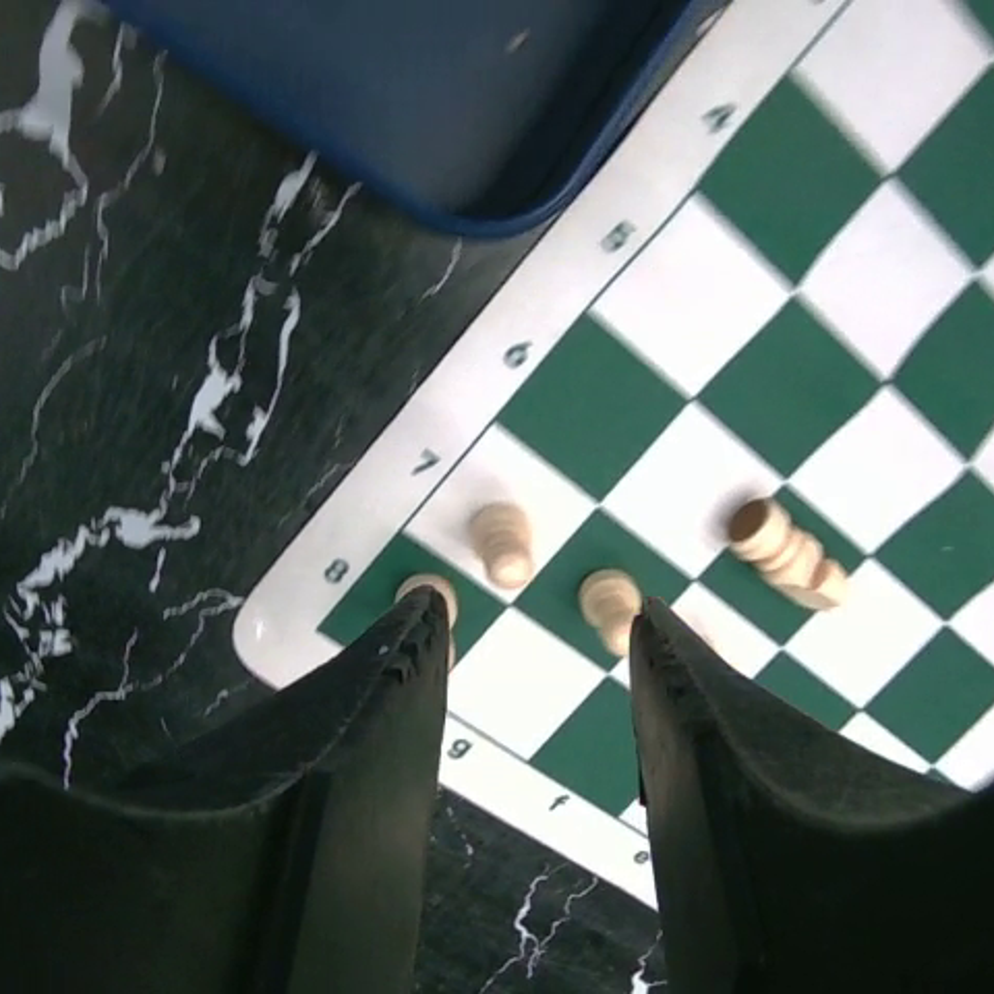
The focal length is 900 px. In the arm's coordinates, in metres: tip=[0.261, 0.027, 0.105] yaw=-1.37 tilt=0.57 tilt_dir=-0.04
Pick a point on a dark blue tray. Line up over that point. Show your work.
Dark blue tray: pixel (464, 102)
Where the gripper would land: (487, 466)
Error right in the image ≈ -0.004 m
Error up in the image ≈ 0.087 m
Image right, in the arm's axes = (cos(yaw), sin(yaw)) = (cos(-1.37), sin(-1.37)) = (0.199, -0.980)
Image up, in the arm's axes = (-sin(yaw), cos(yaw)) = (0.980, 0.199)
Move = error right · image right + error up · image up = -0.004 · (0.199, -0.980) + 0.087 · (0.980, 0.199) = (0.084, 0.021) m
New position = tip + move = (0.261, 0.027) + (0.084, 0.021) = (0.345, 0.048) m
Length of the move = √(0.084² + 0.021²) = 0.087 m
Lined up to begin with (within 0.02 m)? 0.087 ≥ 0.02, so no
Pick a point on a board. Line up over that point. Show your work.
Board: pixel (860, 309)
Where the gripper would land: (487, 466)
Error right in the image ≈ 0.098 m
Error up in the image ≈ 0.039 m
Image right, in the arm's axes = (cos(yaw), sin(yaw)) = (cos(-1.37), sin(-1.37)) = (0.199, -0.980)
Image up, in the arm's axes = (-sin(yaw), cos(yaw)) = (0.980, 0.199)
Move = error right · image right + error up · image up = 0.098 · (0.199, -0.980) + 0.039 · (0.980, 0.199) = (0.058, -0.088) m
New position = tip + move = (0.261, 0.027) + (0.058, -0.088) = (0.319, -0.061) m
Length of the move = √(0.058² + (-0.088)²) = 0.105 m
Lined up to begin with (within 0.02 m)? 0.105 ≥ 0.02, so no
